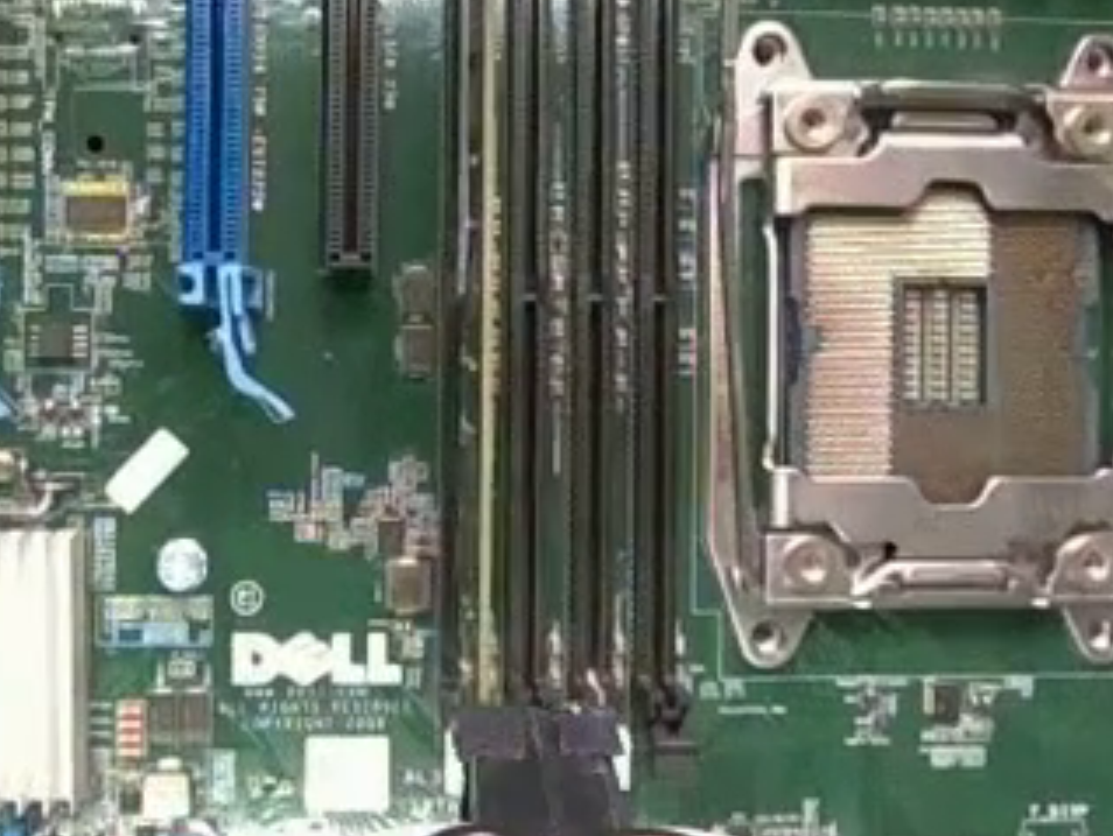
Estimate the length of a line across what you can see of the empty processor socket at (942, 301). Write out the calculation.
Physical size ≈ 8.3 cm
Endpoints: (940, 90), (946, 608)
Size in the image = √((946 − 940)² + (608 − 90)²) = 518 px
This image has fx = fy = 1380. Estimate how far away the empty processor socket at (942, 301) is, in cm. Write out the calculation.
Distance from the camera = focal length × physical size ÷ size in the image = 1380 × 8.3 ÷ 518 = 22.1 cm
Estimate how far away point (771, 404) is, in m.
0.218
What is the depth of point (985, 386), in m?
0.223
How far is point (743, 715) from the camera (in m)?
0.221
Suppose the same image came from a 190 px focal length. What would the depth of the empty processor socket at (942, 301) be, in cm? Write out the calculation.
Distance from the camera = focal length × physical size ÷ size in the image = 190 × 8.3 ÷ 518 = 3.0 cm
